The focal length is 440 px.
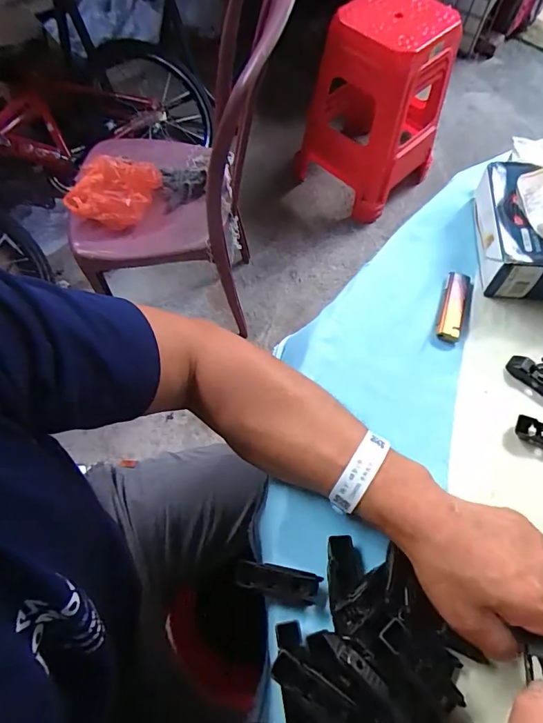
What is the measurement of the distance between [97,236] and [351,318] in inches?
31.81

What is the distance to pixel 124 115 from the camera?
165.8 centimetres

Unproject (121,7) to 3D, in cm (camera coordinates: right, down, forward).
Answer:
(-70.8, -167.1, 206.3)

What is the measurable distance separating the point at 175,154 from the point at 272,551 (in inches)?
42.38

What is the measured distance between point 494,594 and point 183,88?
6.768 feet

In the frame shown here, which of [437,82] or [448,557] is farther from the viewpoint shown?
[437,82]

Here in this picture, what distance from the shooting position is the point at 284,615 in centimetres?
33.6

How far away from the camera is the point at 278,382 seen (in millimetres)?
361

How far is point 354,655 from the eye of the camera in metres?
0.299

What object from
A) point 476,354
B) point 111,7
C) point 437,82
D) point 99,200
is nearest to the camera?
point 476,354

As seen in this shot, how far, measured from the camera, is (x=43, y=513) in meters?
0.302

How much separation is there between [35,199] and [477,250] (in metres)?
1.658

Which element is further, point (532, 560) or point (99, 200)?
point (99, 200)

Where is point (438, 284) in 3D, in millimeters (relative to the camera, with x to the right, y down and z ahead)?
(176, -81, 461)

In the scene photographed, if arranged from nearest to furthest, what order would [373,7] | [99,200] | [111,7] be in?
[99,200] < [373,7] < [111,7]

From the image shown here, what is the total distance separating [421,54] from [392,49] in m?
0.111

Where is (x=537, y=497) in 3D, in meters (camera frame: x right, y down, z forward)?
(0.227, 0.116, 0.373)

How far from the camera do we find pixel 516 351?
1.408 feet

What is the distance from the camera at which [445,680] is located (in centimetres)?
30.2

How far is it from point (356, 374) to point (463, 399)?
0.103 m

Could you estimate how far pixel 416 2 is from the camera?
1320mm

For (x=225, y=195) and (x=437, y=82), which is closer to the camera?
(x=225, y=195)

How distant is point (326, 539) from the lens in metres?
0.354
